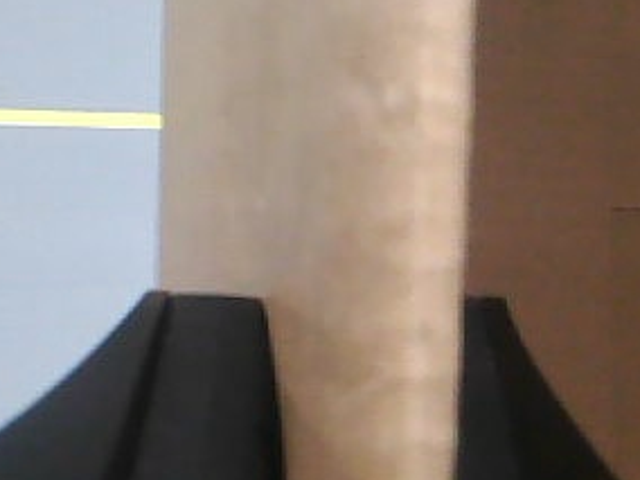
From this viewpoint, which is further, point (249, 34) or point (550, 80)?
point (550, 80)

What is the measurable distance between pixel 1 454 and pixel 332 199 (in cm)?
3.3

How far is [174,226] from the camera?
0.223 metres

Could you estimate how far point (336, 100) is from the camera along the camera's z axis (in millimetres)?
97

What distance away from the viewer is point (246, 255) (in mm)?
131

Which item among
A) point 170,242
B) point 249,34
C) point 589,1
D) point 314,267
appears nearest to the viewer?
point 314,267

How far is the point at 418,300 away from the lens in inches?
3.40

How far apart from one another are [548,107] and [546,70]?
0.011 meters

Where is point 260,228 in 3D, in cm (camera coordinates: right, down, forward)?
(-0.7, -0.1, 12.4)

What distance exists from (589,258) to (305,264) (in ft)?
0.895

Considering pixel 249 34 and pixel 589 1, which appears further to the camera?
pixel 589 1

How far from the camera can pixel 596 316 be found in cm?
36.4

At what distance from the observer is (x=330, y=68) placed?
0.325ft

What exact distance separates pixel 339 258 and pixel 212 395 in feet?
0.053

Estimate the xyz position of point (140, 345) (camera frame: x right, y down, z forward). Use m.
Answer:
(-0.017, 0.010, 0.105)

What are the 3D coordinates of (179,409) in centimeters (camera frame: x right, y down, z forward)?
(-1.2, 1.4, 9.5)

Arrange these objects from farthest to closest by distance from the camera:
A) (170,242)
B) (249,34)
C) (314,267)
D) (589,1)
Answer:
(589,1) > (170,242) > (249,34) > (314,267)

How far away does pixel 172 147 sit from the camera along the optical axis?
236 millimetres

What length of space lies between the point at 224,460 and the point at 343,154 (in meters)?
0.027

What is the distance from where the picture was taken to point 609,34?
35.5 cm

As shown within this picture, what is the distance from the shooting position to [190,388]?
0.323 feet

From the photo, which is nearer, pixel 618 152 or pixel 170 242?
pixel 170 242

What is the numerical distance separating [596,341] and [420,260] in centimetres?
28.9
